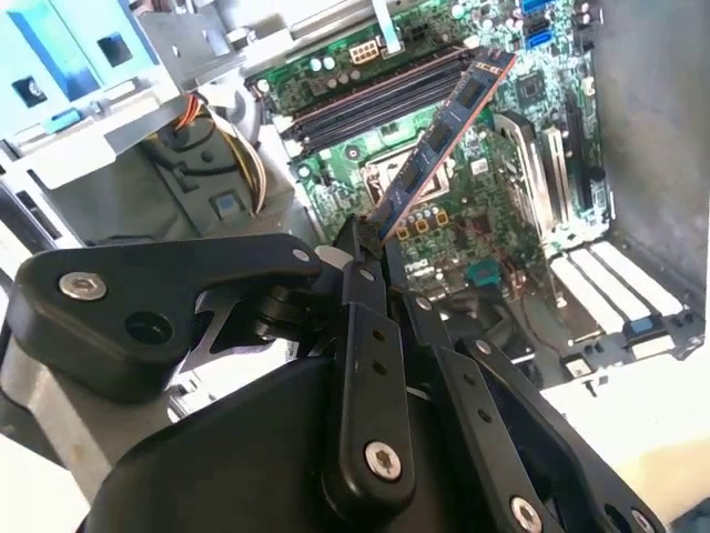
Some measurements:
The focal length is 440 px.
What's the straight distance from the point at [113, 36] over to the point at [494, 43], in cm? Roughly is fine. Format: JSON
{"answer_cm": 26}

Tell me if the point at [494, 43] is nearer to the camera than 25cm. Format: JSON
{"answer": false}

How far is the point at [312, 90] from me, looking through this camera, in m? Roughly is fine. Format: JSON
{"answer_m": 0.33}

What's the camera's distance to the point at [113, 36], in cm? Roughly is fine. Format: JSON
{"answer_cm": 18}

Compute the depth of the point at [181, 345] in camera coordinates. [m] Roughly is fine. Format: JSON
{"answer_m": 0.07}

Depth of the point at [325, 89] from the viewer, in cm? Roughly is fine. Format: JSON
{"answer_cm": 33}

